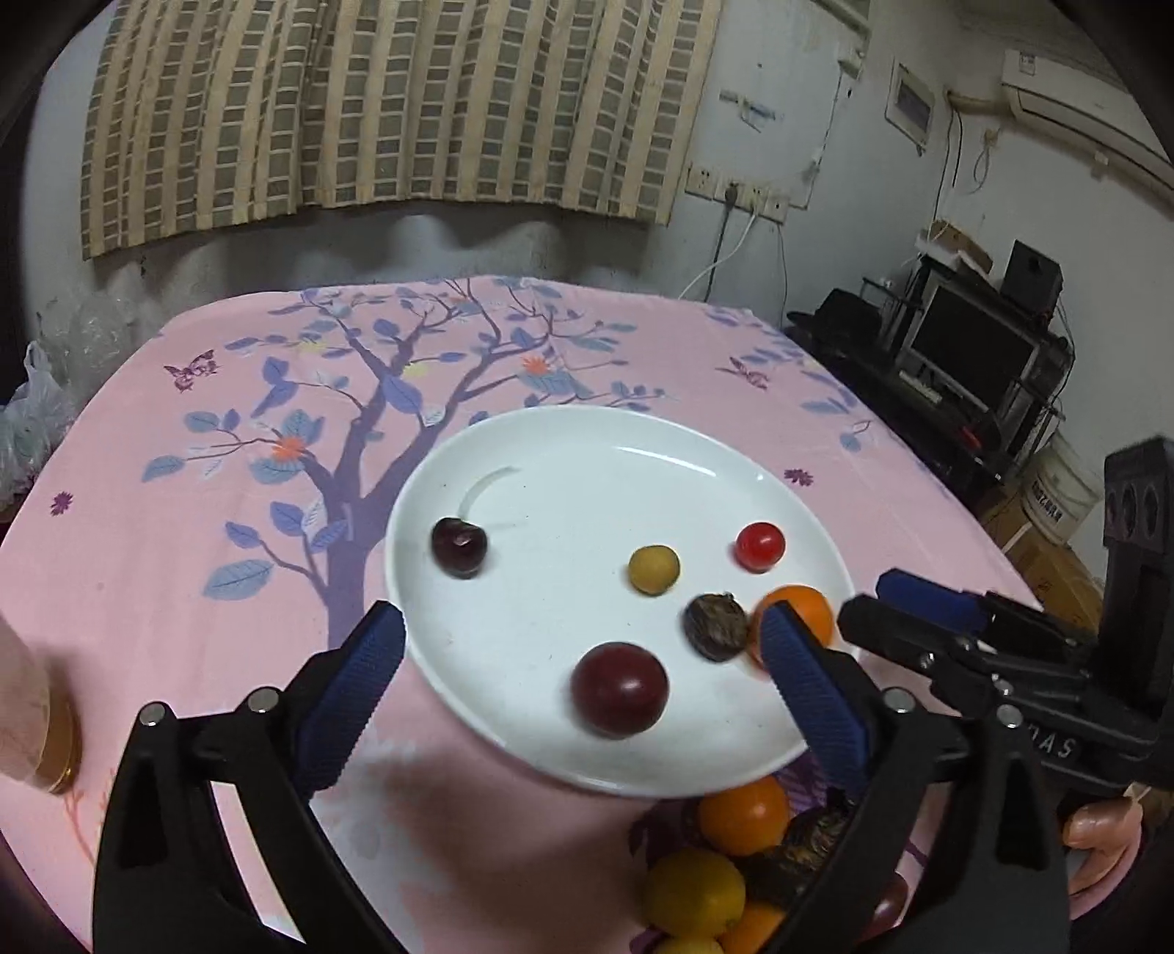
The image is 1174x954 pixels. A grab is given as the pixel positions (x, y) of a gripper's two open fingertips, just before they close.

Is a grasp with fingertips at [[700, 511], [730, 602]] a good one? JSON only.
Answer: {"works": false, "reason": "misses"}

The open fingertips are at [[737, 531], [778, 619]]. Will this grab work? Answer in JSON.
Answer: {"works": false, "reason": "blocked"}

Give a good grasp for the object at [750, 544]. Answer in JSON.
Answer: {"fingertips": [[737, 514], [772, 597]]}

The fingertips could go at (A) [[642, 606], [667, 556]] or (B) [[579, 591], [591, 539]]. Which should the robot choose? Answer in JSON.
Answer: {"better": "A", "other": "misses"}

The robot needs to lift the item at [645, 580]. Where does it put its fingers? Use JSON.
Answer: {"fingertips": [[613, 611], [690, 556]]}

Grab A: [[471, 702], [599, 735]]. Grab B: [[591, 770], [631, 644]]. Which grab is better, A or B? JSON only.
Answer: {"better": "B", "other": "finger_hits_object"}

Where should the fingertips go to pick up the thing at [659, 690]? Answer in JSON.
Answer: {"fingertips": [[540, 707], [677, 699]]}

